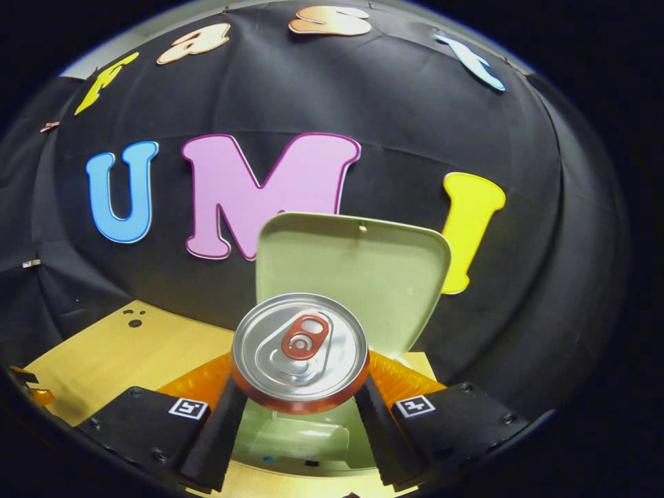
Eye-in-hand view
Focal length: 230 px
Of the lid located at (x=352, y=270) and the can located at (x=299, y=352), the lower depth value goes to the can.
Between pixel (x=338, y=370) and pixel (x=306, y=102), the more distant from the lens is pixel (x=306, y=102).
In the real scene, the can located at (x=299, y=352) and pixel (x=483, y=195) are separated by 44.8 cm, point to point.
